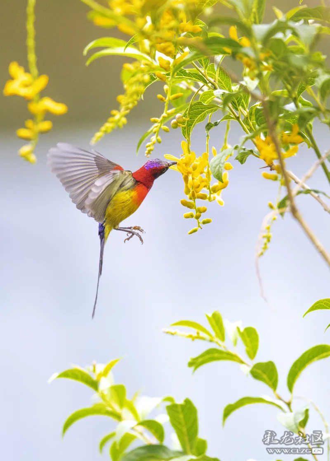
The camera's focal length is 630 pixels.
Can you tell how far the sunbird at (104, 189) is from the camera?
Close to 0.408 meters.
